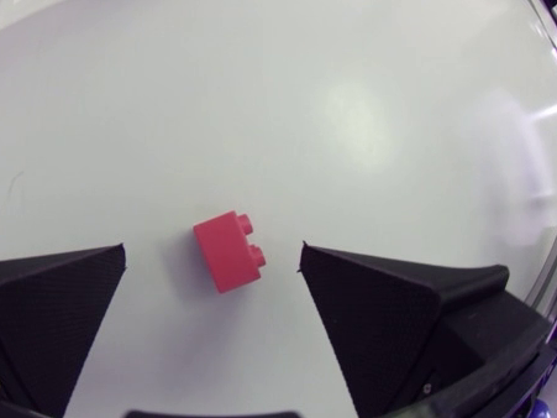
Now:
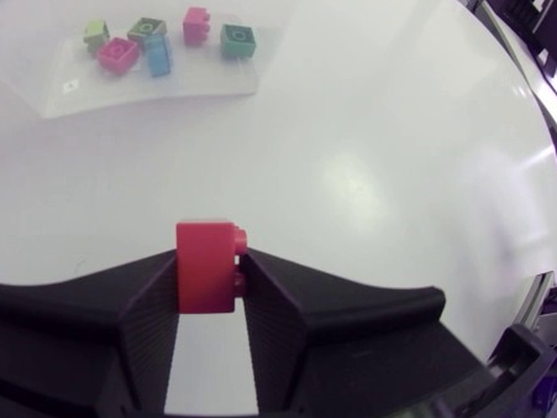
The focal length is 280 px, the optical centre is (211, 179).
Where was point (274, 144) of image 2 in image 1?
[252, 17]
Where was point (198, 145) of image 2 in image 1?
[153, 24]
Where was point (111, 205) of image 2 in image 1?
[49, 105]
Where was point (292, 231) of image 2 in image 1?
[277, 121]
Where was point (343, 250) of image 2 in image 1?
[351, 150]
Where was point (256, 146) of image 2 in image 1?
[227, 20]
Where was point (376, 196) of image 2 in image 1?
[389, 86]
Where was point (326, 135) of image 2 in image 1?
[320, 12]
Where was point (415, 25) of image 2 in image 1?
out of view
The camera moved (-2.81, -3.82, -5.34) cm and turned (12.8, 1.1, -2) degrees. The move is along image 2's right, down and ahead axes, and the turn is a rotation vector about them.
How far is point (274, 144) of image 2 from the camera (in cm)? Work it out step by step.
Same point in image 1: (252, 17)
Lens distortion: too large to triangulate
Depth ~ 24.1 cm
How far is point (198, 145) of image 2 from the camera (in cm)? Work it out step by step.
Same point in image 1: (153, 24)
Lens distortion: too large to triangulate
Depth ~ 23.9 cm
